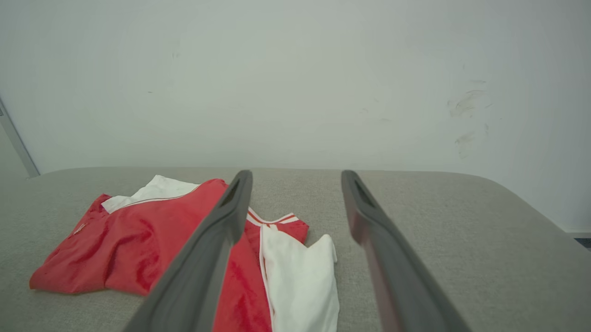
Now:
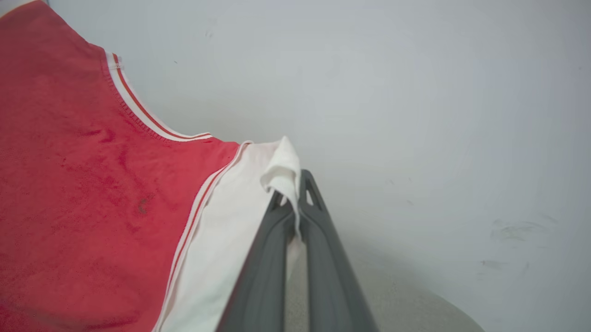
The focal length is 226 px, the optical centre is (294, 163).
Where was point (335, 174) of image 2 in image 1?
[333, 132]
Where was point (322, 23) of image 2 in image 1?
[279, 17]
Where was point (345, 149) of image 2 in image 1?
[332, 107]
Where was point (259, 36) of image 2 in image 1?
[233, 45]
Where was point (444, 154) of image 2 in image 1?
[405, 77]
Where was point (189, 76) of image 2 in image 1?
[181, 103]
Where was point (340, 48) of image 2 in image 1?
[299, 30]
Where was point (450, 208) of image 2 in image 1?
[429, 117]
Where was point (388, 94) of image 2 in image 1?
[347, 49]
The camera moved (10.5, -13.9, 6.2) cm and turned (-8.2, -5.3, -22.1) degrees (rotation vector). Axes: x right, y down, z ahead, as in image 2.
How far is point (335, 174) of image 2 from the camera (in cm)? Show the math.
Match in image 1: (333, 132)
Lens distortion: small
Corrected for the turn = (333, 132) rotated by (8.2, 5.3, 22.1) degrees = (371, 120)
Shift in y = 120 − 174 = -54 px
Pixels from centre = 120 − 163 = -43 px
Depth = (focal length × move down − pixels from centre × move ahead) ÷ shift = (226 × (-13.9) − (-43) × 6.2) ÷ (-54) = (-3141.4 − (-266.6)) ÷ (-54) = -2874.8 ÷ (-54) = 53.2 cm
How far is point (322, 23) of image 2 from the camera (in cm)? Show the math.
Match in image 1: (279, 17)
Lens distortion: small
Corrected for the turn = (279, 17) rotated by (8.2, 5.3, 22.1) degrees = (369, -25)
Shift in y = -25 − 23 = -48 px
Pixels from centre = -25 − 163 = -188 px
Depth = (focal length × move down − pixels from centre × move ahead) ÷ shift = (226 × (-13.9) − (-188) × 6.2) ÷ (-48) = (-3141.4 − (-1165.6)) ÷ (-48) = -1975.8 ÷ (-48) = 41.2 cm
